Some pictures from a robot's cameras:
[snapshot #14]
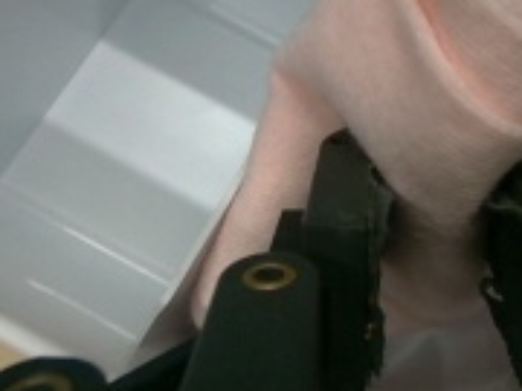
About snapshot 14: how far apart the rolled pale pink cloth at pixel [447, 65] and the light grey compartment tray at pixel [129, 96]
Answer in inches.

~4.4in

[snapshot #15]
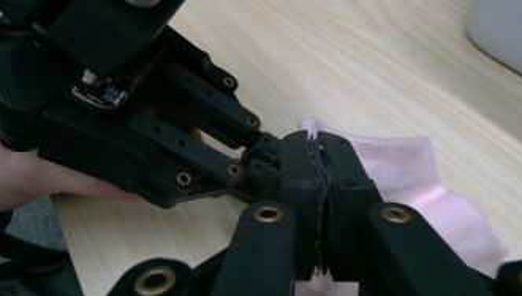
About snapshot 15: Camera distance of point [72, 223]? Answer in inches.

Its depth is about 7.7in.

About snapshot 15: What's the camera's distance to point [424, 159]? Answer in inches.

Approximately 6.4in.

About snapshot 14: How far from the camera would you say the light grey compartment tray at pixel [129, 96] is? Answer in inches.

Depth: 6.9in.

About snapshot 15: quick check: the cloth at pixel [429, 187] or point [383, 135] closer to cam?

The cloth at pixel [429, 187] is nearer.

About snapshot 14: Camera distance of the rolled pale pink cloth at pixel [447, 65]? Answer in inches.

I'd estimate 3.2in.

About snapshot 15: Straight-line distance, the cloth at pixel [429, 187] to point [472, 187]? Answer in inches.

They're about 1.1in apart.

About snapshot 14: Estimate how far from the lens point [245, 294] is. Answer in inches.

Approximately 2.6in.

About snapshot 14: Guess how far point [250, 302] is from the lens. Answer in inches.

2.6in from the camera.

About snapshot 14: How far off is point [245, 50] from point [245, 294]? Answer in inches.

roughly 4.8in

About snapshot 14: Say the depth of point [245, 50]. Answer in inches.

The depth is 7.0in.

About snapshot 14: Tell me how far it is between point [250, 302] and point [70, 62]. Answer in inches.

Estimated: 4.9in.

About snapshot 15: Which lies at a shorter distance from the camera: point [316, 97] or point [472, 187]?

That would be point [472, 187].

